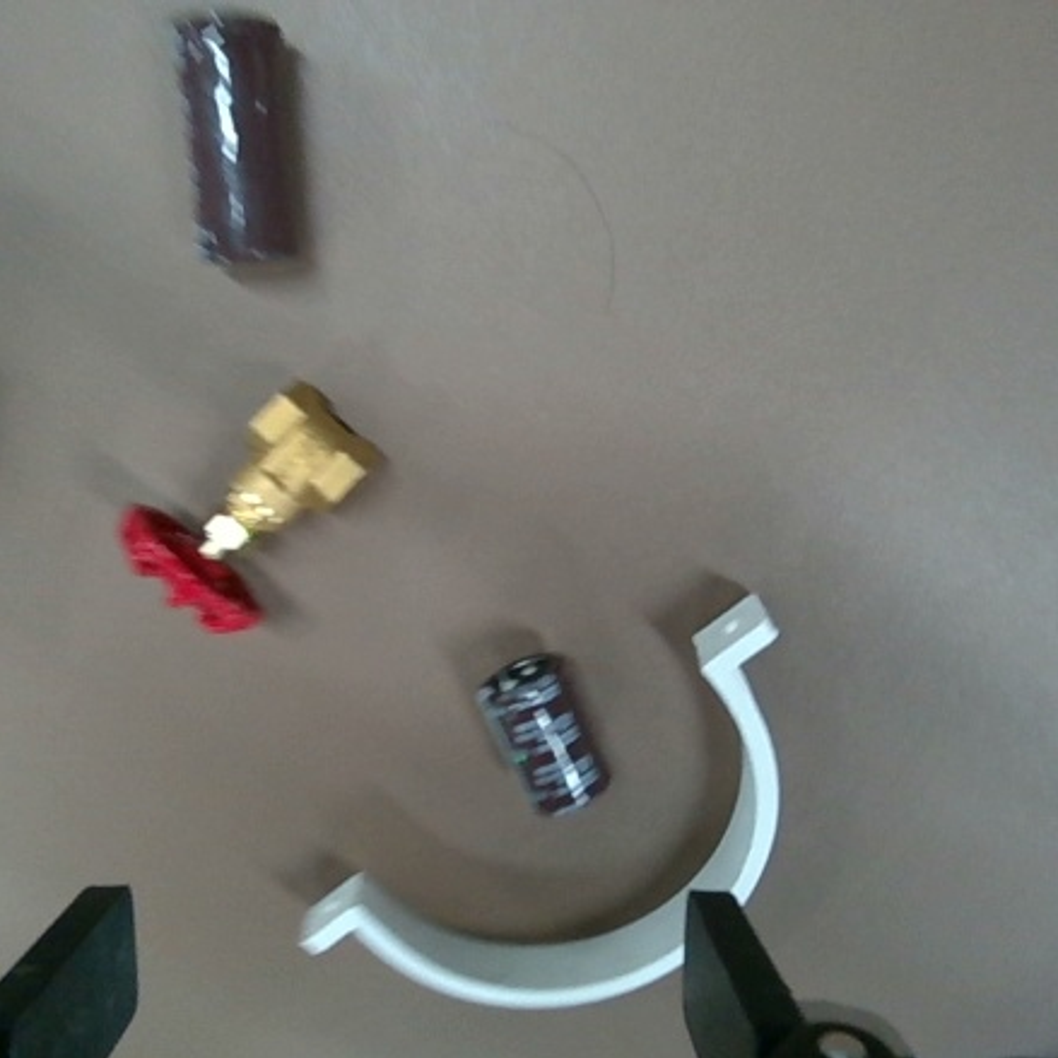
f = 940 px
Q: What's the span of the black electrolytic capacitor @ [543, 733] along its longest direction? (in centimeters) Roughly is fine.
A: About 5 centimeters
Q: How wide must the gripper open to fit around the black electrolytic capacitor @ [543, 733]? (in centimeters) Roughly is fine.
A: About 3 centimeters
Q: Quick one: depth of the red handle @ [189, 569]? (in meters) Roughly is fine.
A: About 0.27 meters
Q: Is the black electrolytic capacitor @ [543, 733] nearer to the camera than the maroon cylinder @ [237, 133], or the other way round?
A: The maroon cylinder
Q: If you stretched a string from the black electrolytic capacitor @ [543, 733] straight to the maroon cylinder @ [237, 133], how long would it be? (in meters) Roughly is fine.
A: About 0.20 meters
